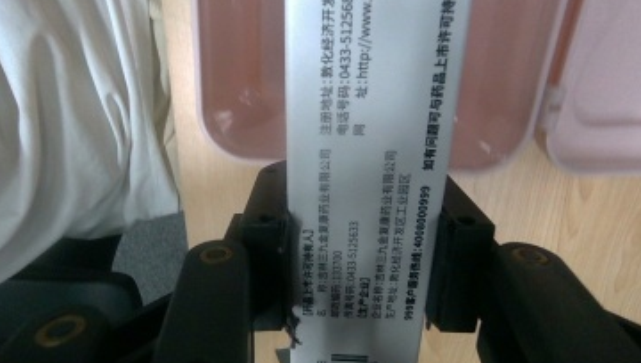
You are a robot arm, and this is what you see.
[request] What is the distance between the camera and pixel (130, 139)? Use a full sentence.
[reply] Measured from the camera, pixel (130, 139) is 334 millimeters away.
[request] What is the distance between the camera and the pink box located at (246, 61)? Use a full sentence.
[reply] Measured from the camera, the pink box located at (246, 61) is 285 millimeters away.
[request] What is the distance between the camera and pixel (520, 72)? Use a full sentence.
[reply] Measured from the camera, pixel (520, 72) is 291 millimeters away.
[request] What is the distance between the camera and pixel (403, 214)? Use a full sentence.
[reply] Measured from the camera, pixel (403, 214) is 79 millimeters away.
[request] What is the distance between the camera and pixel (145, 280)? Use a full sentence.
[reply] Measured from the camera, pixel (145, 280) is 1206 millimeters away.
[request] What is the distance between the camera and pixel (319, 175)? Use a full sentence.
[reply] Measured from the camera, pixel (319, 175) is 76 millimeters away.
